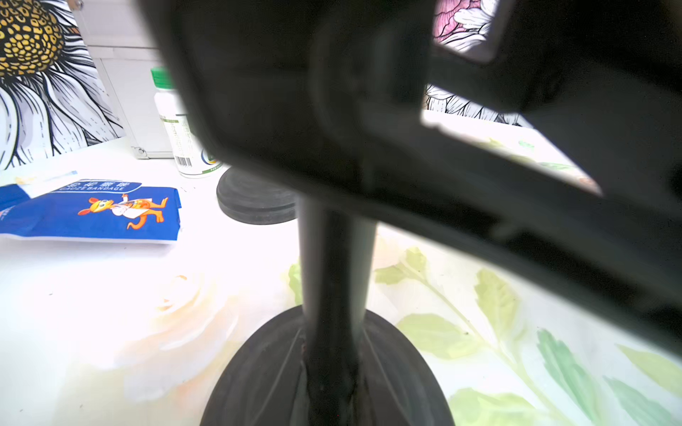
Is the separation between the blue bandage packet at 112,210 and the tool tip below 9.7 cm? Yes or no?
no
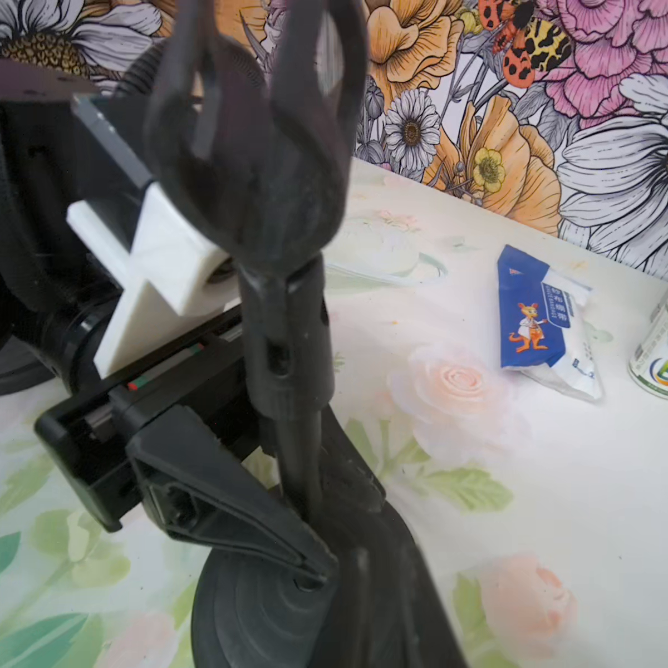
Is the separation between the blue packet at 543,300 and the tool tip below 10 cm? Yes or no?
no
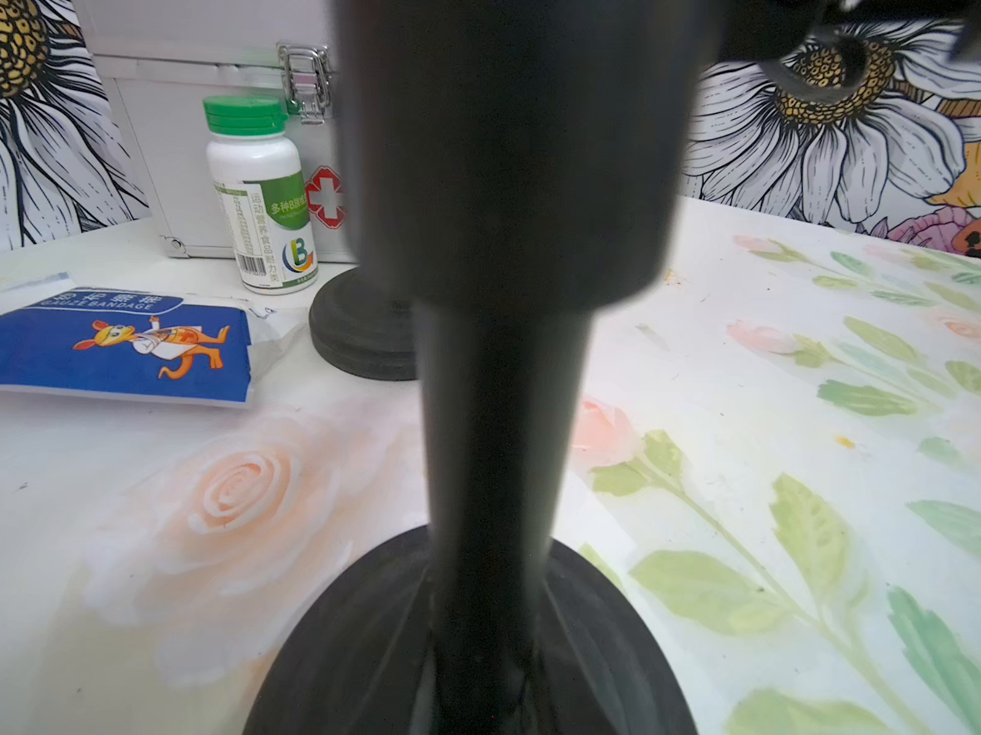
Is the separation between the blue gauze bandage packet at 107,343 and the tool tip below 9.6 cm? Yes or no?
no
